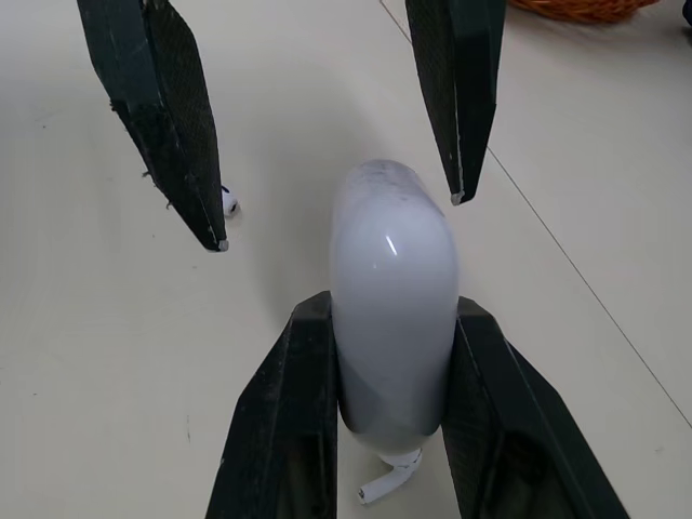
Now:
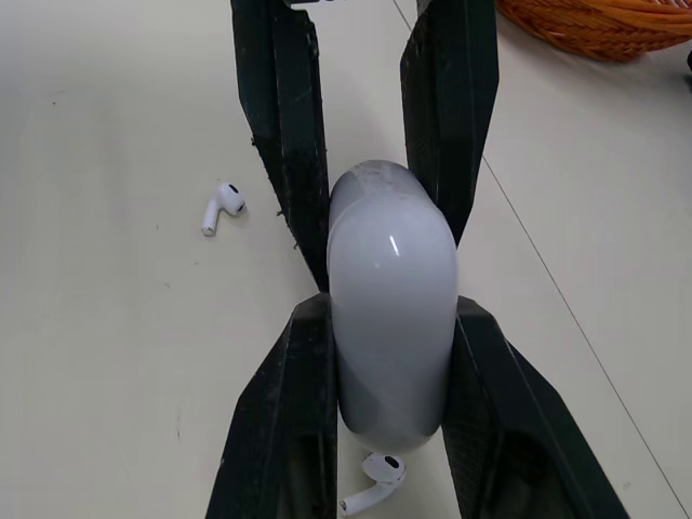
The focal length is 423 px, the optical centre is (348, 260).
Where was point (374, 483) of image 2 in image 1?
[391, 468]
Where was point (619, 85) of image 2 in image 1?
[612, 46]
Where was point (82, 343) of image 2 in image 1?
[88, 354]
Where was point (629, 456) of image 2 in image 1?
[658, 421]
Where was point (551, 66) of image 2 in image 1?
[540, 35]
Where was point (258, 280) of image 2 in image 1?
[257, 277]
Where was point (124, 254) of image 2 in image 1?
[123, 265]
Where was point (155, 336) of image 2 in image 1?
[158, 342]
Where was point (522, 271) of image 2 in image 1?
[527, 243]
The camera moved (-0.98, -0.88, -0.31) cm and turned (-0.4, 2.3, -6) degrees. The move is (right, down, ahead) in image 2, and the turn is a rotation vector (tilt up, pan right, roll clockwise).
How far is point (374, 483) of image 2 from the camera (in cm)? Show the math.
Match in image 1: (391, 468)
Lens distortion: small
Without the rotation = (391, 468) rotated by (0.4, -2.3, 6) degrees = (352, 466)
Shift in x = 352 - 374 = -22 px
Pixels from centre = 352 - 348 = 4 px
Depth = (focal length · move right - pixels from centre · move ahead) / shift = (423 · (-0.98) - 4 · (-0.31)) / (-22) = (-414.54 - (-1.24)) / (-22) = -413.3 / (-22) = 18.8 cm
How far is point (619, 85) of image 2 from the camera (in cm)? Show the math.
Match in image 1: (612, 46)
Lens distortion: small
Without the rotation = (612, 46) rotated by (0.4, -2.3, 6) degrees = (610, 75)
Shift in y = 75 - 85 = -10 px
Pixels from centre = 75 - 260 = -185 px
Depth = (focal length · move down - pixels from centre · move ahead) / shift = (423 · (-0.88) - (-185) · (-0.31)) / (-10) = (-372.24 - 57.35) / (-10) = -429.59 / (-10) = 43.0 cm
